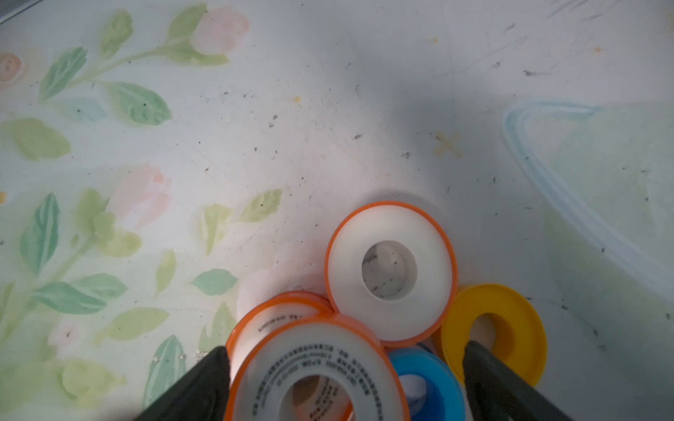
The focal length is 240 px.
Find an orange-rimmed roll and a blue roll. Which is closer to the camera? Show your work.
Orange-rimmed roll: at (391, 274), depth ~ 15.4 cm
Blue roll: at (443, 407), depth ~ 12.1 cm
Comparison: 12.1 < 15.4
Answer: blue roll
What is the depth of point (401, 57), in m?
0.185
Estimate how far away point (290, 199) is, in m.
0.161
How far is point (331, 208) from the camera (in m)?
0.161
